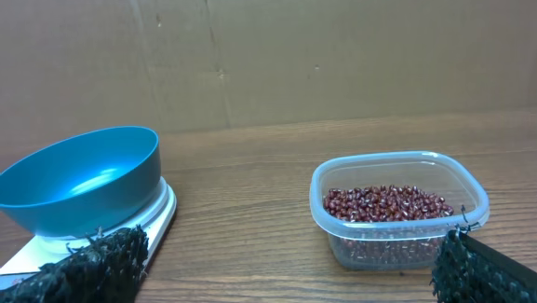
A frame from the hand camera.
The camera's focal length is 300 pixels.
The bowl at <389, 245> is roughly 151 mm across.
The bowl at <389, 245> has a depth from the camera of 264 mm.
